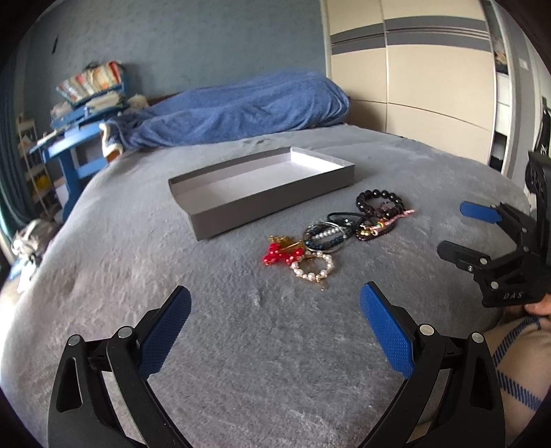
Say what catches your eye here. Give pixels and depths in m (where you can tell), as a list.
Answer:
- black bead bracelet [379, 202]
- shallow grey box [276, 196]: 0.278 m
- wardrobe [430, 86]: 0.864 m
- rumpled blue blanket [241, 107]: 0.973 m

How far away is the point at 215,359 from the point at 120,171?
72.2cm

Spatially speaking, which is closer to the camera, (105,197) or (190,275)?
(190,275)

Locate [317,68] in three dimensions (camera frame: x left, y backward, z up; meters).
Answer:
(-0.427, -1.679, 1.613)

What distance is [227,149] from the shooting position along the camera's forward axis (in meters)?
0.665

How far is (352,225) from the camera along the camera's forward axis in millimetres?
245

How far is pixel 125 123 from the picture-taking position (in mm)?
824

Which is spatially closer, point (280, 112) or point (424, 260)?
point (424, 260)

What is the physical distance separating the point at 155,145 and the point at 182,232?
869mm

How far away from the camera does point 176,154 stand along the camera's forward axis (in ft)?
2.400

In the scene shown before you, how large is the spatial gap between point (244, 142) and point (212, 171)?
411 mm

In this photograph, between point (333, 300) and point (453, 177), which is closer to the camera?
point (333, 300)

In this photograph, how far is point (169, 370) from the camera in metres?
0.111

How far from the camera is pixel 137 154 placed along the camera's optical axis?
0.787m

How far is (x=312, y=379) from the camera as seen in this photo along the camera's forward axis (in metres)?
0.107

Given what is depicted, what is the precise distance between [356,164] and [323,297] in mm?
399

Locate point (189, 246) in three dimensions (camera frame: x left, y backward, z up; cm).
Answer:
(10.3, -24.0, -2.2)

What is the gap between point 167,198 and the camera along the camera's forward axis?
366 millimetres
